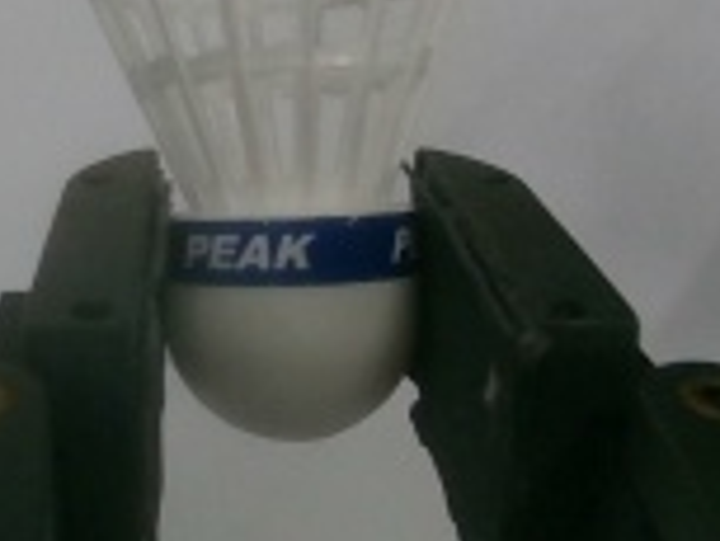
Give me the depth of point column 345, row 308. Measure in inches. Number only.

3.6

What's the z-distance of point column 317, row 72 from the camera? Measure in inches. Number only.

3.3

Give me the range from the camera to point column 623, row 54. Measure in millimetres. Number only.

405

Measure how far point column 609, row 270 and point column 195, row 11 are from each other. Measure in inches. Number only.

12.2

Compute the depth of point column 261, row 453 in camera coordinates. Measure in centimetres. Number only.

30.6

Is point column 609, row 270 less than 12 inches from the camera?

no

